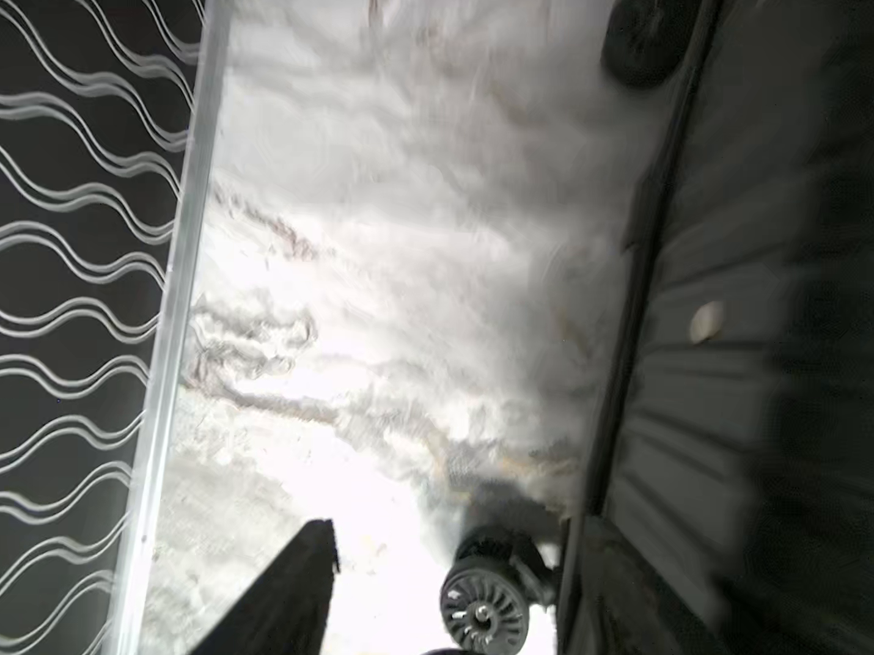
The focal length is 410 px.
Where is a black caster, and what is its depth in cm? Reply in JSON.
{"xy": [499, 580], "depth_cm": 22.2}
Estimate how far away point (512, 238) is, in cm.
28.7
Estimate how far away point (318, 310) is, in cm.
30.4
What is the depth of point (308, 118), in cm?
31.8
